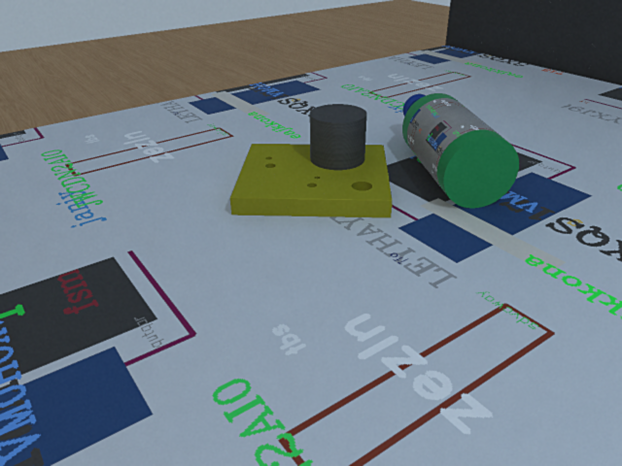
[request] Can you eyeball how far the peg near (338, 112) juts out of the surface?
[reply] 0.042 m
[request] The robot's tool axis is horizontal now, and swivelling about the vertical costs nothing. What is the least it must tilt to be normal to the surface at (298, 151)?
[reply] 90°
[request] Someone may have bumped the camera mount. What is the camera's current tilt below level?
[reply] 32°
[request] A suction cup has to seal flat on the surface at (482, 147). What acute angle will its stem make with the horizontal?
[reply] 0°
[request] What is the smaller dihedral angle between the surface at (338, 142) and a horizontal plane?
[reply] 90°
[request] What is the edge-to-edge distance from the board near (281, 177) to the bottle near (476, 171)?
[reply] 0.021 m
